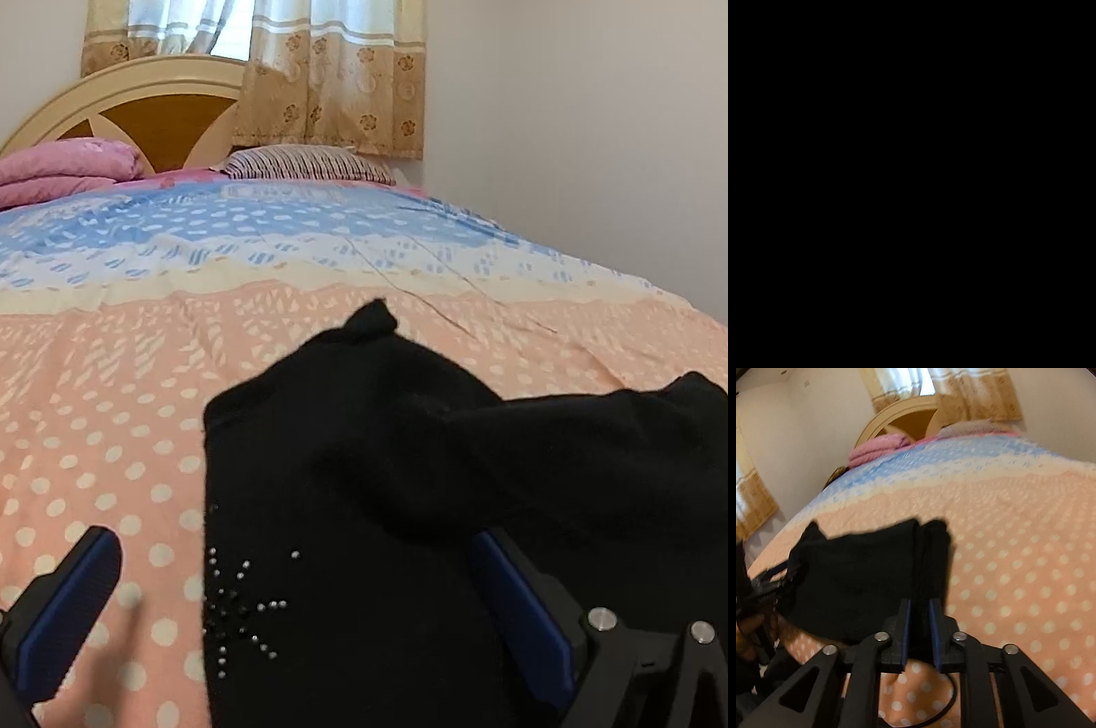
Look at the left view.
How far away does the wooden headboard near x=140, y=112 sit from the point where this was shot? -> About 1.33 m
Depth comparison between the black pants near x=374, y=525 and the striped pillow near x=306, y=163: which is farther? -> The striped pillow
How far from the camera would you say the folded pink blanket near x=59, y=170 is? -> About 1.01 m
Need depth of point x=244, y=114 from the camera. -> About 1.48 m
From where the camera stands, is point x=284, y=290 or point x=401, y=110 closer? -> Point x=284, y=290
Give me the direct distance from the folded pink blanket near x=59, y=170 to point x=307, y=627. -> About 1.50 m
